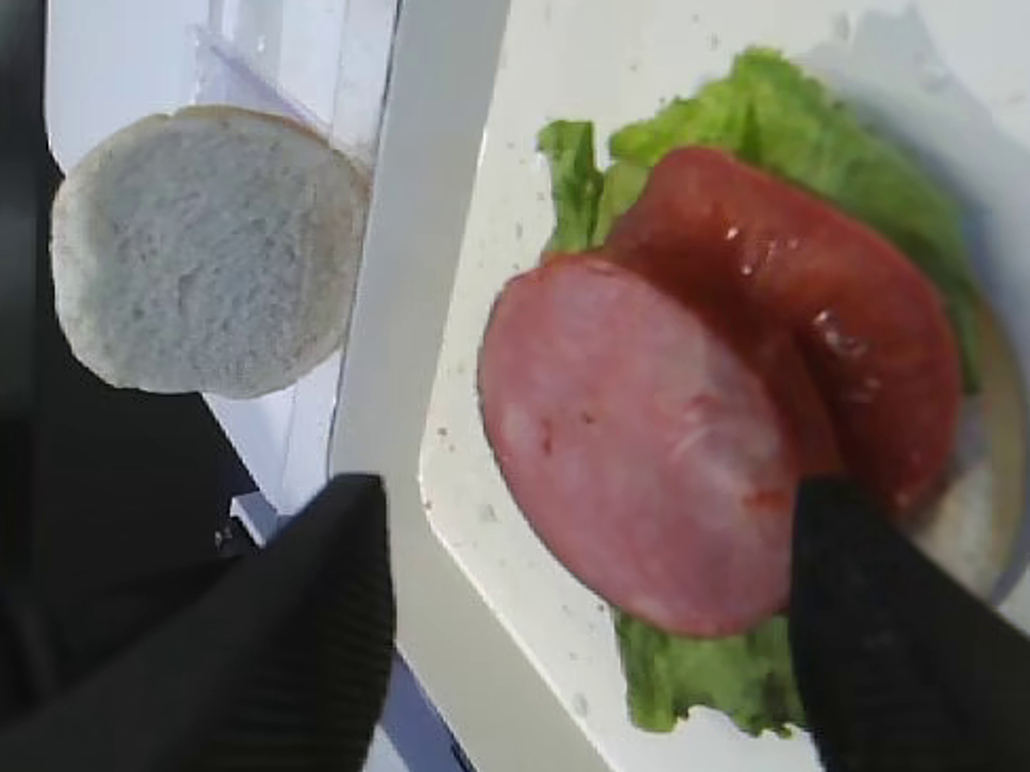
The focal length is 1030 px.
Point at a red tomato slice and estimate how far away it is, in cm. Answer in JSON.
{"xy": [716, 228], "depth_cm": 14.7}
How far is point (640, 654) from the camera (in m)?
0.197
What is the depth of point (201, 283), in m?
0.278
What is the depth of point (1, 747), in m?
0.067
